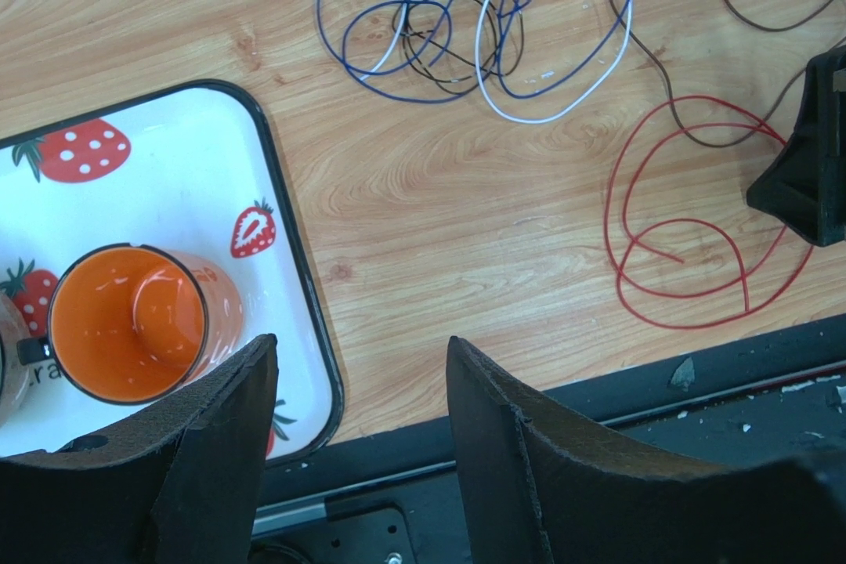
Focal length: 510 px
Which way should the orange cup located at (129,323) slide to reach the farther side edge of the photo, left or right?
right
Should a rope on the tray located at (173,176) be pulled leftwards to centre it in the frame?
no
